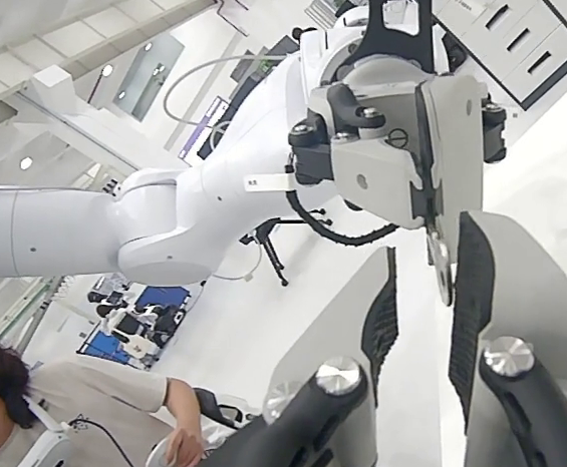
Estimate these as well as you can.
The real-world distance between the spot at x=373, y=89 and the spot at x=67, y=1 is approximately 6.64 m.
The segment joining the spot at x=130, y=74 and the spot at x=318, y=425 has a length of 6.92 m.
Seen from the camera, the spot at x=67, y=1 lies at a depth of 5.87 m.
